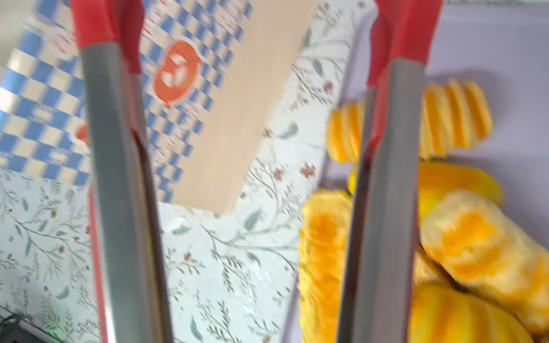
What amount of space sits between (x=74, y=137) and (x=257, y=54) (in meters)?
0.208

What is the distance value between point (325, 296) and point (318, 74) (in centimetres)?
23.0

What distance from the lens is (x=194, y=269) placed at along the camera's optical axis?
0.458m

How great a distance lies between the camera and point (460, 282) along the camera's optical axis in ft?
0.983

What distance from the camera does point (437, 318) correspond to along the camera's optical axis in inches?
10.83

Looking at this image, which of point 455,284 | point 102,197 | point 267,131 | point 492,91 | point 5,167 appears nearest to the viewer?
point 102,197

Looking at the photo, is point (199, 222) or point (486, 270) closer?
point (486, 270)

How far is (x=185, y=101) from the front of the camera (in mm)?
331

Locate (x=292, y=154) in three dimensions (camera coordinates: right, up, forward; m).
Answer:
(0.020, 0.019, 0.433)

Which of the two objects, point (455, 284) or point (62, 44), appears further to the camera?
point (455, 284)

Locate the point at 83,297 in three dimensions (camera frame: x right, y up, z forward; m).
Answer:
(-0.264, -0.162, 0.519)

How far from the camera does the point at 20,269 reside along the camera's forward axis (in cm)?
58.0

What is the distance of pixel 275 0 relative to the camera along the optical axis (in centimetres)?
38.7

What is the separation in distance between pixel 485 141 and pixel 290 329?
0.255 metres

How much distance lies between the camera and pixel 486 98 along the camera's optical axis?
362 millimetres

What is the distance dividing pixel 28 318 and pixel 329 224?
19.17 inches

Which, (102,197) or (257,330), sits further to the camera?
(257,330)

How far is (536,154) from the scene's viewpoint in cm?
33.8

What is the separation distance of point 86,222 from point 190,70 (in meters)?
0.333

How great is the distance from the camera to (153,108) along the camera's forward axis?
11.89 inches

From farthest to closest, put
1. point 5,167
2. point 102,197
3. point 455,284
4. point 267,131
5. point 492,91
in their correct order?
point 267,131 → point 492,91 → point 455,284 → point 5,167 → point 102,197

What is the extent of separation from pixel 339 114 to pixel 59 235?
0.451 metres

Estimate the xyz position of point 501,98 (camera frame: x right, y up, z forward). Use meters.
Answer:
(0.211, 0.065, 0.357)
